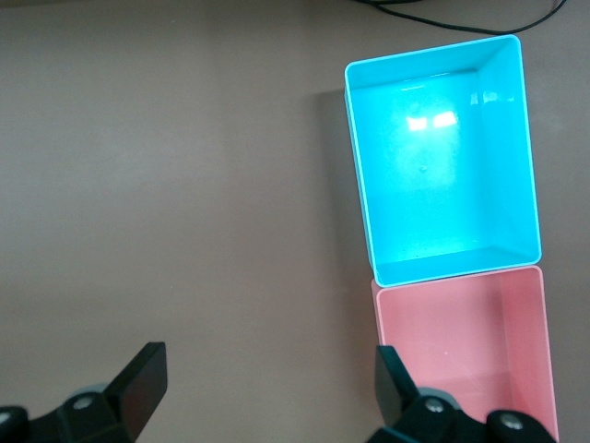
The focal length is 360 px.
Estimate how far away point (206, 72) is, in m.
0.59
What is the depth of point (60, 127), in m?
0.61
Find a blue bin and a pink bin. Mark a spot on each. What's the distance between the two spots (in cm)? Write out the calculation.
Blue bin: at (439, 120), depth ≈ 59.4 cm
Pink bin: at (470, 337), depth ≈ 62.0 cm
Offset across the image ≈ 37.7 cm
Depth offset = 62.0 - 59.4 = 2.6 cm
Straight-line distance = √(offset across the image² + depth offset²) = √(37.7² + 2.6²) = 37.8 cm
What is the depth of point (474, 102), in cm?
59.0
